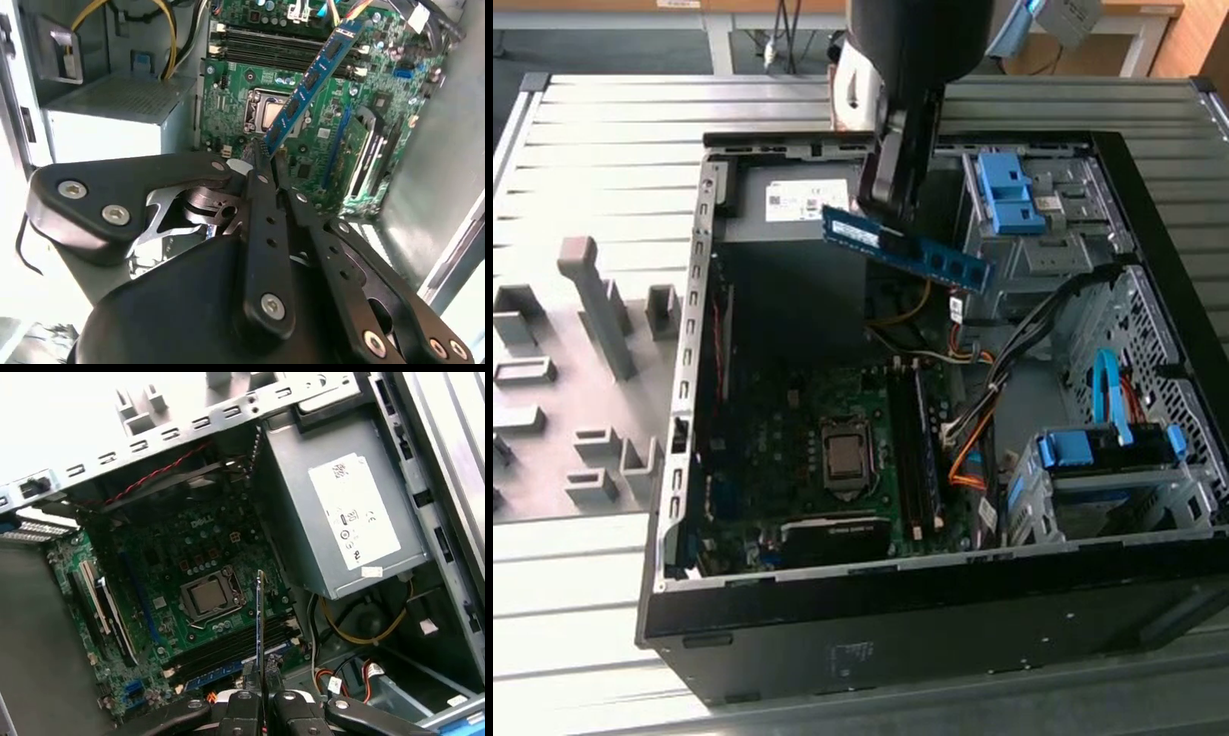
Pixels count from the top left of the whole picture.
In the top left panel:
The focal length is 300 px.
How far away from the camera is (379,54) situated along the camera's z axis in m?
0.30

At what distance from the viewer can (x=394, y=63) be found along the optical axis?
30.7cm

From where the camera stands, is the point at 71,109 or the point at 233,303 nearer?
the point at 233,303

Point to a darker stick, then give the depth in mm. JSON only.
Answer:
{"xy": [266, 42], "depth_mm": 298}

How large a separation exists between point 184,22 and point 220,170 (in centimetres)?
25.3

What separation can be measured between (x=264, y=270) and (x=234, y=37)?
10.87 inches

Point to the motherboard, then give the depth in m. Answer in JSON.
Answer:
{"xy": [227, 99], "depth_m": 0.337}

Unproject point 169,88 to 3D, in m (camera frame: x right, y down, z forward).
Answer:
(-0.069, -0.087, 0.287)

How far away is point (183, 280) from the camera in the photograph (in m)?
0.07

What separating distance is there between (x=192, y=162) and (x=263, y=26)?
0.23 m

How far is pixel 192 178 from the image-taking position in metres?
0.10

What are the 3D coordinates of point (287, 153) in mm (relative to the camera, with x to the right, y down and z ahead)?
(56, -32, 366)

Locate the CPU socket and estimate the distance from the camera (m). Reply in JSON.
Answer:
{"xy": [267, 110], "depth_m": 0.335}

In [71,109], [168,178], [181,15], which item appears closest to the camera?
[168,178]

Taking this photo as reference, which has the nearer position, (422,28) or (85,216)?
(85,216)

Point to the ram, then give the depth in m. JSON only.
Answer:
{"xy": [310, 79], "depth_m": 0.155}

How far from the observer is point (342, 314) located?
2.82 inches

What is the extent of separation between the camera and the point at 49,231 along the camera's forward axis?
7.2 centimetres

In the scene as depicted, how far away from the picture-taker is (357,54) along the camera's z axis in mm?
293

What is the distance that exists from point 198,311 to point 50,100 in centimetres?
21.3

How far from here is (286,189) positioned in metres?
0.13
